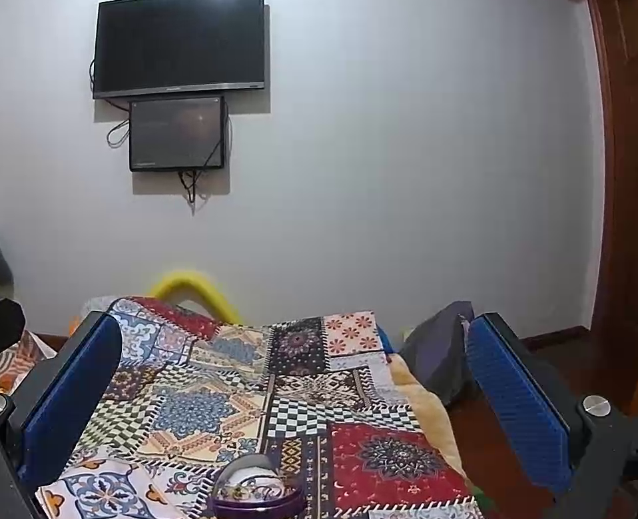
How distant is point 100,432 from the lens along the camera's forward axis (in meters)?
0.52

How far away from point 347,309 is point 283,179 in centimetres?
62.1

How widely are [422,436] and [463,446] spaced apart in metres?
0.99

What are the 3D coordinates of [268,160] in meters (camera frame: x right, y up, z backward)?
(-0.204, 0.398, -1.615)

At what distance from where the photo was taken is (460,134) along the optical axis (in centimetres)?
169.0

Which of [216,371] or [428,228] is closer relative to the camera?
[216,371]

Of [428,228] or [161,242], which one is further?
[428,228]

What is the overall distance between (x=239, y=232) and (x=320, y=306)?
1.536 feet

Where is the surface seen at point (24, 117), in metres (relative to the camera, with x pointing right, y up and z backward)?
(-1.331, 0.601, -1.432)

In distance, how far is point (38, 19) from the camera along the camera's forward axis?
1.34 m

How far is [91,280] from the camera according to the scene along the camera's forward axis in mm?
1628

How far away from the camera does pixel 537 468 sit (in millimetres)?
78

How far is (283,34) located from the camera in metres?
1.51

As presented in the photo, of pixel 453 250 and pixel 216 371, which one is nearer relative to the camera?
pixel 216 371

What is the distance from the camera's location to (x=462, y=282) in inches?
72.33

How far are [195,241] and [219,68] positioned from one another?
0.71 metres

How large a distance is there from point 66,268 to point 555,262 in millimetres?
2376

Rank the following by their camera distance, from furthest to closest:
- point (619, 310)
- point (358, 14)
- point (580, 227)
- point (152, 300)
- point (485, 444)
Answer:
point (580, 227), point (619, 310), point (358, 14), point (485, 444), point (152, 300)

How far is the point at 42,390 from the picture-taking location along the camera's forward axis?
75mm

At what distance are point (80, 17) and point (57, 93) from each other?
0.37m

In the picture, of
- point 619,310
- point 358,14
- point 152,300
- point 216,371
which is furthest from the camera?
point 619,310

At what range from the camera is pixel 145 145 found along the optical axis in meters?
1.48

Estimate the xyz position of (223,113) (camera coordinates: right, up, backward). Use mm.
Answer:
(-371, 563, -1500)
